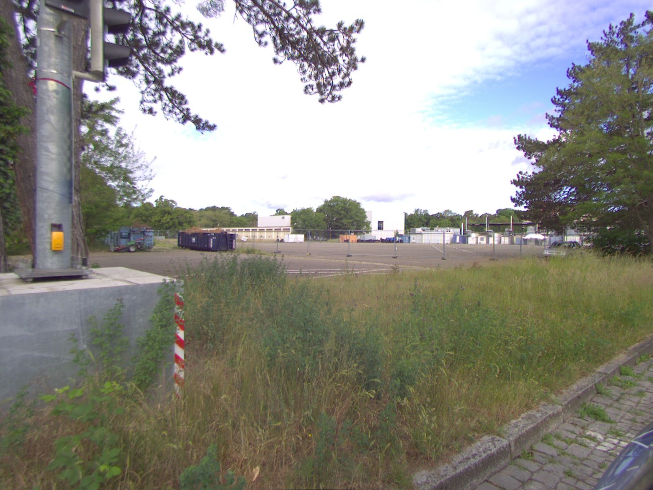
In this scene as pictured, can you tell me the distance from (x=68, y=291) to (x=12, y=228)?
3.98 meters

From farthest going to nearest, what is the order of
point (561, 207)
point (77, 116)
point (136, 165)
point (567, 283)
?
point (561, 207) → point (136, 165) → point (567, 283) → point (77, 116)

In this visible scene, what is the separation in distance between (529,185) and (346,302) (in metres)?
31.4

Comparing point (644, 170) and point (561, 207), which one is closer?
point (644, 170)

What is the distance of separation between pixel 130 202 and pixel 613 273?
25.3 m

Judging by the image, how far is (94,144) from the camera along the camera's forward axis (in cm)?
2467

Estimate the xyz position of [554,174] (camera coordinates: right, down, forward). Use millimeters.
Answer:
(16315, -4876, 29356)

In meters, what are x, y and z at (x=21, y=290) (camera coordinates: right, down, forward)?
(-1.80, 0.26, 2.36)

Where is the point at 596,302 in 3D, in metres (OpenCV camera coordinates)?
(4.87, 1.00, 7.44)

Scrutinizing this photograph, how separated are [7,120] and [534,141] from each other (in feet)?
130

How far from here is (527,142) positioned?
36650mm

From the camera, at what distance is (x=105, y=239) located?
31.0 meters

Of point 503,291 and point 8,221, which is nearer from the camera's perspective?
point 8,221

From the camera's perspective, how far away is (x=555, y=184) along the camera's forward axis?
3407 centimetres

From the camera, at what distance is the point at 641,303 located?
8.36 m

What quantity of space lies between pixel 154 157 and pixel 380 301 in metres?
25.9

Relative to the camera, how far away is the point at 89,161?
2636cm

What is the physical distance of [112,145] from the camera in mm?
27046

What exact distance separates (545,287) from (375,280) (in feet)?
12.0

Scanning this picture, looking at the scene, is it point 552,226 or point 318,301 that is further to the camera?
point 552,226

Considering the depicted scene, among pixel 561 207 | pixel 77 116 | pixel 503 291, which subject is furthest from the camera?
pixel 561 207

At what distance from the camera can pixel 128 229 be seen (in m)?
29.3

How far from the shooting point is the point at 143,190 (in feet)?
84.0
